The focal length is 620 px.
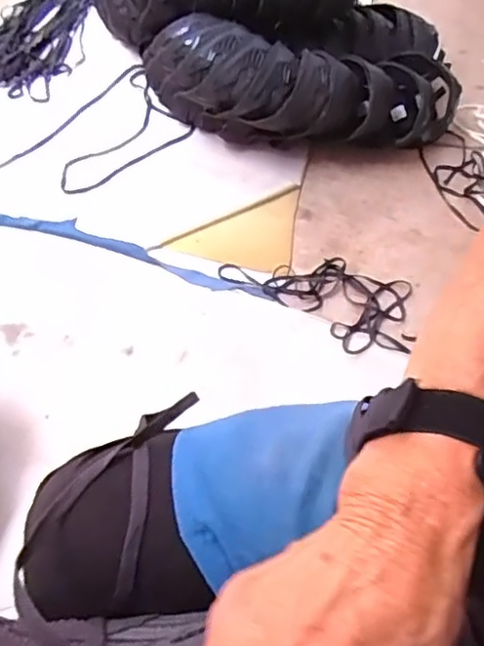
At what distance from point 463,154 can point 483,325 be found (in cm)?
106.7

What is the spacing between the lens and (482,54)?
1.429 m

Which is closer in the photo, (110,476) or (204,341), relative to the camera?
(110,476)

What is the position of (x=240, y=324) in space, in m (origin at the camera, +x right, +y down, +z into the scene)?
(0.004, 0.001, 0.966)

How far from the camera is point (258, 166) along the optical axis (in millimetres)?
1187

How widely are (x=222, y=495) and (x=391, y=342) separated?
2.135 feet

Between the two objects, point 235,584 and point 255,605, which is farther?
point 235,584

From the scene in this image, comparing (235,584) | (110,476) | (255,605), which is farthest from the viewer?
(110,476)

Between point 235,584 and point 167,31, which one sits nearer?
point 235,584

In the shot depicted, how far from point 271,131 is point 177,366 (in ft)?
1.608

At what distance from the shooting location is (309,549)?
21.8cm

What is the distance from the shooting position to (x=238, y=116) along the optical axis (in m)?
1.109

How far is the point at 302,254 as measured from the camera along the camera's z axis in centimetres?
105.3

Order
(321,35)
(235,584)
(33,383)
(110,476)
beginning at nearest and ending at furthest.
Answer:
1. (235,584)
2. (110,476)
3. (33,383)
4. (321,35)

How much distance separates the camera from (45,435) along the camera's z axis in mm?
872

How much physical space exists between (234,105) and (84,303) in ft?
1.426

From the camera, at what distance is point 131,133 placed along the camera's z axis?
1.231 metres

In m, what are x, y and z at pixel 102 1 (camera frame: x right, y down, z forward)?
(-0.284, -0.682, 1.345)

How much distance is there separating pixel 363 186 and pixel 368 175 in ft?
0.113

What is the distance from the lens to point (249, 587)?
213 millimetres

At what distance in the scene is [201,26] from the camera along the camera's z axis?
3.698 ft

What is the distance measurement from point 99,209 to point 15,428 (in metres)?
0.418

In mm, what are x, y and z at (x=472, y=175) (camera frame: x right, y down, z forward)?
(453, -289, 1149)
